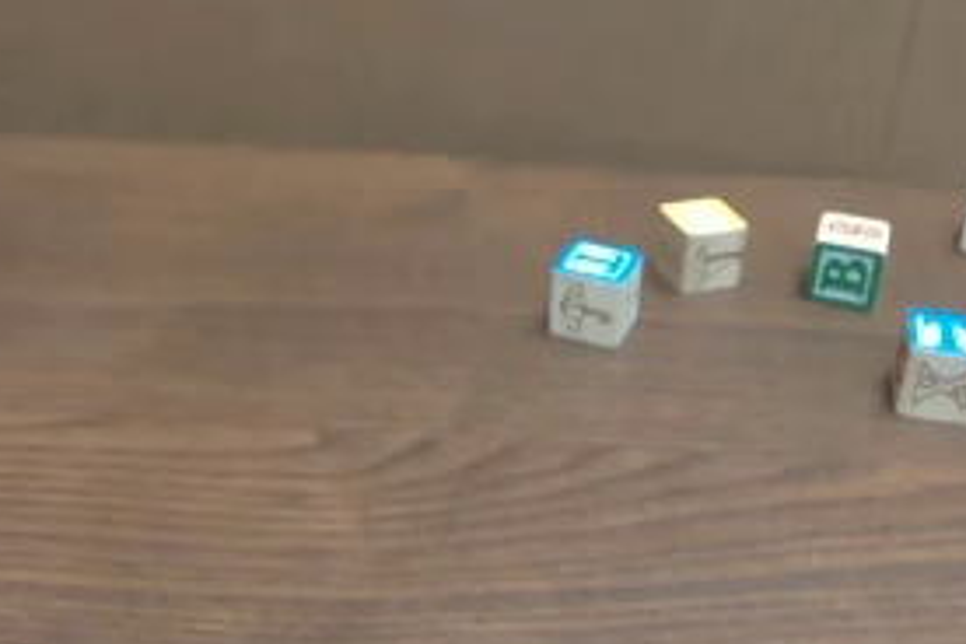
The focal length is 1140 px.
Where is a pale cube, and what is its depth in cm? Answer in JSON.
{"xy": [596, 267], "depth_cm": 44.6}
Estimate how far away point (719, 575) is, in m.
0.346
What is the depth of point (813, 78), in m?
0.599
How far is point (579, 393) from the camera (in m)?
0.427
